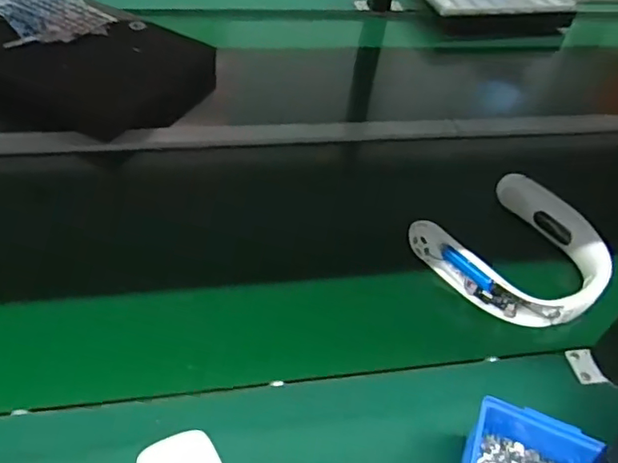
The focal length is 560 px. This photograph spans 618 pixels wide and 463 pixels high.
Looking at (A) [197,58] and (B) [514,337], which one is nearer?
(B) [514,337]

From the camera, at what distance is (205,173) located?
0.93 m

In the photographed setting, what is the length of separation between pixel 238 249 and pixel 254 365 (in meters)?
0.32

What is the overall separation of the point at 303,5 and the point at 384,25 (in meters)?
0.20

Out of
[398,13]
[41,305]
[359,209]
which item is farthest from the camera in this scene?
[398,13]

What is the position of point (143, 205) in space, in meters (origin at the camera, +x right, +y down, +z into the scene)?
(-0.268, -0.041, 0.891)

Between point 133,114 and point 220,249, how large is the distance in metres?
0.26

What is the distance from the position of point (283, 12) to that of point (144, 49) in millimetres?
465

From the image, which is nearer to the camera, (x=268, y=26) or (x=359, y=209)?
(x=359, y=209)

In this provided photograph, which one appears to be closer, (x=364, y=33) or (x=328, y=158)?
(x=328, y=158)

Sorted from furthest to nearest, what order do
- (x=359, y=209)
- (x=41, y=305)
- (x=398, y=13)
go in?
(x=398, y=13) → (x=359, y=209) → (x=41, y=305)

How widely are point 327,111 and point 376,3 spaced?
0.28m

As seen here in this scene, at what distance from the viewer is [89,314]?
2.118 feet

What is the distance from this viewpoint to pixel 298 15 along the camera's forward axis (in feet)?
4.33

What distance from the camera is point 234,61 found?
4.456ft

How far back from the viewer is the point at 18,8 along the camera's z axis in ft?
3.25

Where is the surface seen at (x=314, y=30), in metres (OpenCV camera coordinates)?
(0.011, -0.479, 1.345)

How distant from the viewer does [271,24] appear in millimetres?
1322

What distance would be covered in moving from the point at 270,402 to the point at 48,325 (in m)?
0.28

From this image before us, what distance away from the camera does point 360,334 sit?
0.72 m

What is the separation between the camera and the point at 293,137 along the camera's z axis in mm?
980

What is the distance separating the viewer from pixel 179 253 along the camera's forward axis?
3.033 ft

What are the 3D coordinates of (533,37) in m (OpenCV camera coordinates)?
(0.548, -0.476, 1.411)
